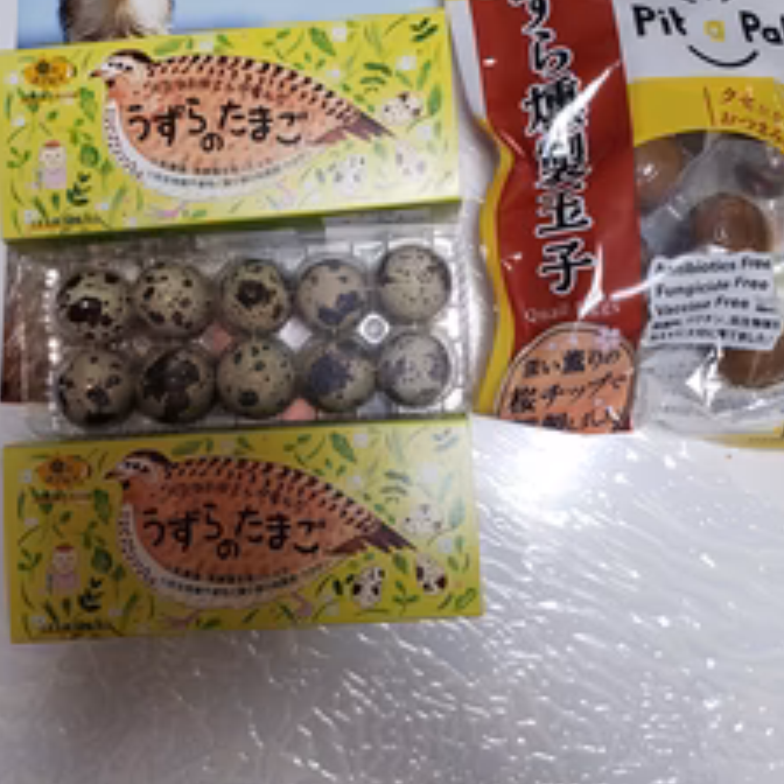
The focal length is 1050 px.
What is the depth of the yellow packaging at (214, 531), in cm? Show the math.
Opposite edges: (2, 543), (476, 516)
Real span ≈ 15.5 cm
Span in pixels = √((476 − 2)² + (543 − 516)²) = 475 px
Distance from the camera = focal length × real span ÷ span in pixels = 1050 × 15.5 ÷ 475 = 34.3 cm
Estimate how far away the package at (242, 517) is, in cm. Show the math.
Opposite edges: (5, 544), (477, 517)
Real span ≈ 15.4 cm
Span in pixels = √((477 − 5)² + (544 − 517)²) = 473 px
Distance from the camera = focal length × real span ÷ span in pixels = 1050 × 15.4 ÷ 473 = 34.2 cm
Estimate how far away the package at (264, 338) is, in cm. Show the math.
Opposite edges: (2, 341), (465, 312)
Real span ≈ 15.4 cm
Span in pixels = √((465 − 2)² + (341 − 312)²) = 464 px
Distance from the camera = focal length × real span ÷ span in pixels = 1050 × 15.4 ÷ 464 = 34.8 cm
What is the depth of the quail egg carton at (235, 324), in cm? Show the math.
Opposite edges: (2, 341), (465, 312)
Real span ≈ 15.4 cm
Span in pixels = √((465 − 2)² + (341 − 312)²) = 464 px
Distance from the camera = focal length × real span ÷ span in pixels = 1050 × 15.4 ÷ 464 = 34.8 cm
